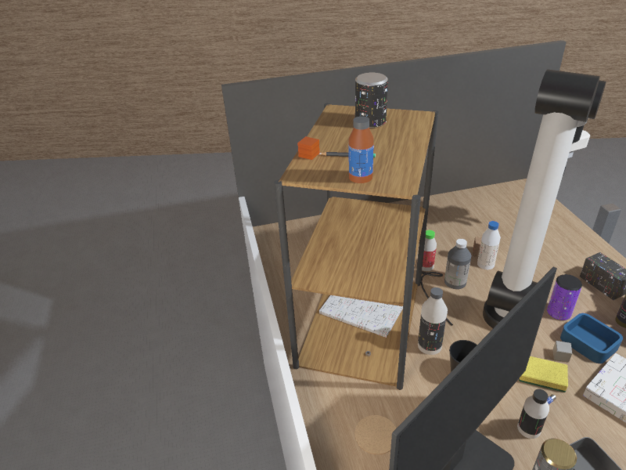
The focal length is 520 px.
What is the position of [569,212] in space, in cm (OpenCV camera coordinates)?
(93.2, -8.1, 189.6)

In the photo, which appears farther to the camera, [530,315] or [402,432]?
[530,315]

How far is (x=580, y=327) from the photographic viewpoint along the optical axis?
1452 mm

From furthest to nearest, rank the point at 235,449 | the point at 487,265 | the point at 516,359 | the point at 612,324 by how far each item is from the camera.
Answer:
the point at 235,449
the point at 487,265
the point at 612,324
the point at 516,359

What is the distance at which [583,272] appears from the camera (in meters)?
1.600

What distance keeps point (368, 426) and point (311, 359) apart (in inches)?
9.57

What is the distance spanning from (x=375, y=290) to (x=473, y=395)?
325 mm

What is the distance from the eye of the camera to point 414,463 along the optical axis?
2.842 feet

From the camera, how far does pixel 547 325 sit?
4.809 feet

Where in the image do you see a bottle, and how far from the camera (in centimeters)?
(458,265), 154.5 centimeters

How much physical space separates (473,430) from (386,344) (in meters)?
0.392

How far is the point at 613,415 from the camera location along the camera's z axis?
123.1cm

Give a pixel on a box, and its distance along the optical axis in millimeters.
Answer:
(605, 275), 1530 millimeters

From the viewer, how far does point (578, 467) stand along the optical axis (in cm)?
113.1

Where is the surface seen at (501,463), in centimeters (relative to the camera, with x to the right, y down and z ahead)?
(41.1, 49.9, 113.9)

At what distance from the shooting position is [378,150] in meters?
1.138

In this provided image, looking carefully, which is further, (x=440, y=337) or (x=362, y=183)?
(x=440, y=337)

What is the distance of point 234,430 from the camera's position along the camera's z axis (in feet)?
6.982

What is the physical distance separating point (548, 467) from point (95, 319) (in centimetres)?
228.4
